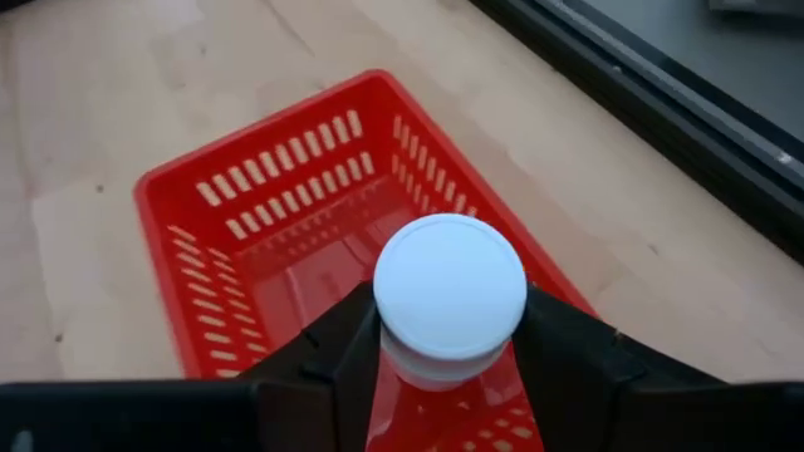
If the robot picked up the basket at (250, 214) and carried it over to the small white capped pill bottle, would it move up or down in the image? Down.
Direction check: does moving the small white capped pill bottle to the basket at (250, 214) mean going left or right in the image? Left.
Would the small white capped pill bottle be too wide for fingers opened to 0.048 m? No.
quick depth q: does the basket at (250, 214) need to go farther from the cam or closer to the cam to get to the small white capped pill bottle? Closer.
